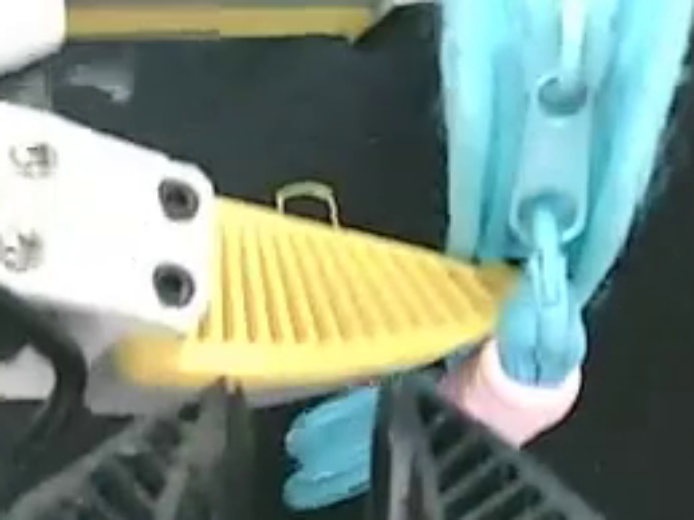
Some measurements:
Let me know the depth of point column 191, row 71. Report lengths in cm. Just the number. 31
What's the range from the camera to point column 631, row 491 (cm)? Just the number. 32
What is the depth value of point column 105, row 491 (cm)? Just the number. 11
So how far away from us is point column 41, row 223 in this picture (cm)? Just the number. 14
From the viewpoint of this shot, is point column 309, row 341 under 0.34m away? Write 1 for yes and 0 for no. 1
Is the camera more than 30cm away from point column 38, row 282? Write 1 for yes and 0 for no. 0
